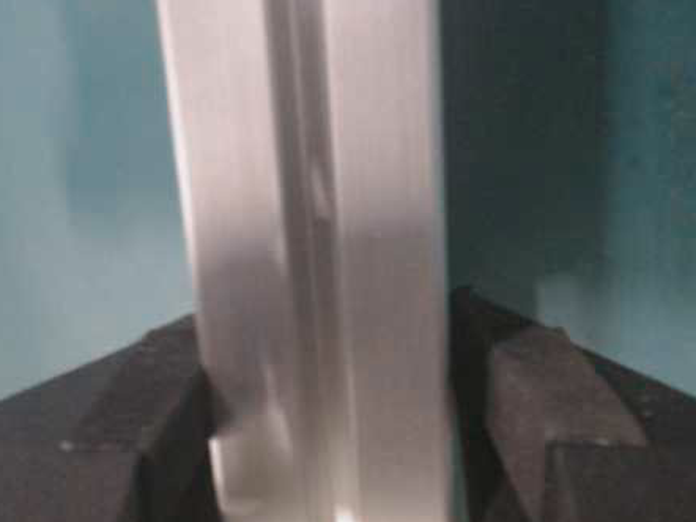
Depth of the surface at <632, 249> from the viewer? [inches] 6.5
Find out if the surface at <123, 84> is farther than 10 in from the camera
Return a boolean. false
Give me the range from the camera to the surface at <403, 216>. [inches] 4.6
